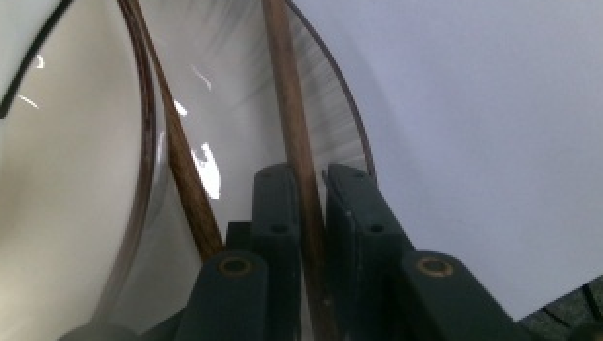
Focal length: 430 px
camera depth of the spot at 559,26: 15.8 cm
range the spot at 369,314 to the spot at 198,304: 3.2 cm
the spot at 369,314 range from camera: 7.4 cm
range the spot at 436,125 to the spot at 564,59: 5.4 cm
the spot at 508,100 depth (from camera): 15.1 cm
